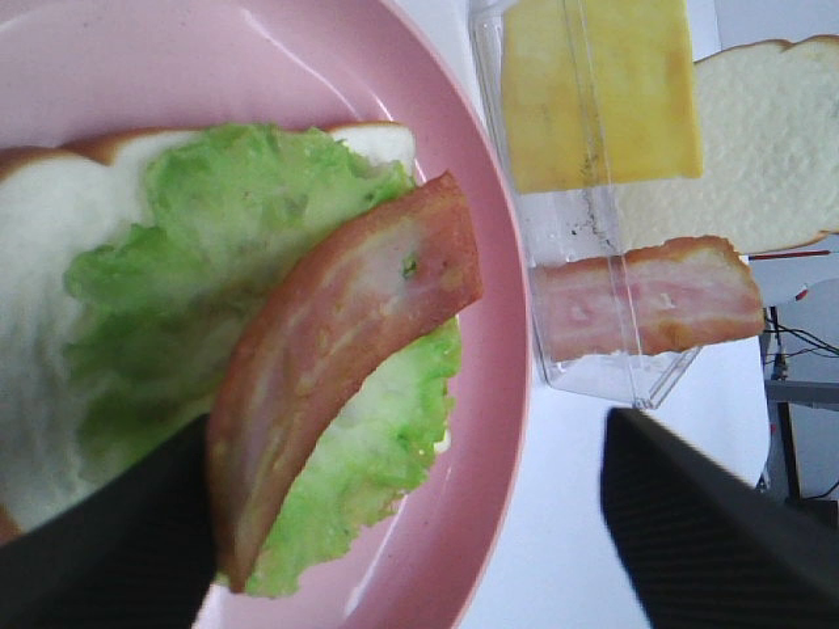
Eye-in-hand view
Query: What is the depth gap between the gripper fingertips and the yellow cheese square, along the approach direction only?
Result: 0.153m
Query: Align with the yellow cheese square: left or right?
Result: right
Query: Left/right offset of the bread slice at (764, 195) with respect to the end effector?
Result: right 0.174m
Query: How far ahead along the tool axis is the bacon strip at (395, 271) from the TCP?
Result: 0.050m
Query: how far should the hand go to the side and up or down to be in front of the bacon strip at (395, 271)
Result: left 0.005m and up 0.019m
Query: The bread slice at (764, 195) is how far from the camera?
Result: 0.321m
